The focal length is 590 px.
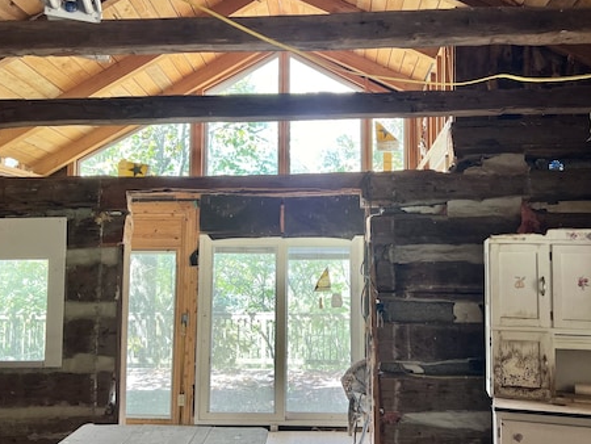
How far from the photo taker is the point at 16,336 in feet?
18.7

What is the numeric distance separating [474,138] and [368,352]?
1753 millimetres

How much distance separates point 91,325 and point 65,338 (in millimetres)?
214

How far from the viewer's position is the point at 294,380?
6689 millimetres

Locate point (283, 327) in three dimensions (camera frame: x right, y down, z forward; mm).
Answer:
(-140, 1190, 6693)

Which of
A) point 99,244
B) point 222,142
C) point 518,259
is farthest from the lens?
point 222,142

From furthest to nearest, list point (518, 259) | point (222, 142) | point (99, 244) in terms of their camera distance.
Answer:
point (222, 142)
point (99, 244)
point (518, 259)

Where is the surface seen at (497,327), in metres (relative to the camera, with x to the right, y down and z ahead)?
(1.27, 0.66, 3.72)

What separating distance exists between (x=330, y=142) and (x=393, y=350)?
2.78 meters

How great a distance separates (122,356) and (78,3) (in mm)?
2941

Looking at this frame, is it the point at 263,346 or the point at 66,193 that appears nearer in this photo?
the point at 66,193

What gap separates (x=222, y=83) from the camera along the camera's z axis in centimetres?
628

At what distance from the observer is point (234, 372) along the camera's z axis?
22.0 feet

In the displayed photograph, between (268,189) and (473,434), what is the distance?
2.24 metres

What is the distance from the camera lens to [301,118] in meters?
3.82

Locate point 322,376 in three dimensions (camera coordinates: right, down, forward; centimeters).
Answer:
(30, 172, 666)

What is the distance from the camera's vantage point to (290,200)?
6640mm

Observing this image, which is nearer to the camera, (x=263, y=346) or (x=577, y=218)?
(x=577, y=218)

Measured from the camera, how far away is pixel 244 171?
248 inches

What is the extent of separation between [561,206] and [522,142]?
532mm

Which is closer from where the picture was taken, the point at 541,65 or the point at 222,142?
the point at 541,65

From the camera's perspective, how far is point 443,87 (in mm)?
4478

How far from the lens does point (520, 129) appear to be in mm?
4183
